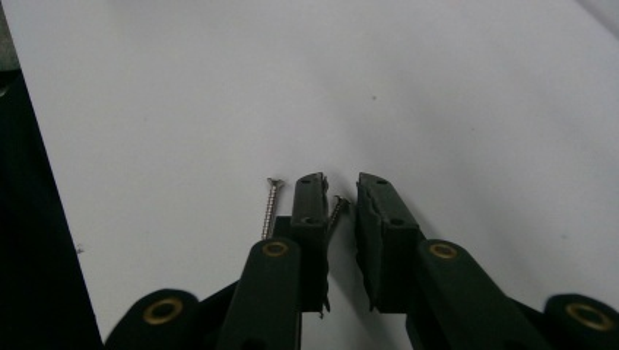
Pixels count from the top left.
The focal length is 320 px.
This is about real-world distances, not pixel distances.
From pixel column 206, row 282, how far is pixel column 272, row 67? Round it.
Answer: ~9 centimeters.
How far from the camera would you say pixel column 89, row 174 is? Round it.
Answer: ~13 centimeters.
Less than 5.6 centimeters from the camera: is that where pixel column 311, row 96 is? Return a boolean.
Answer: False
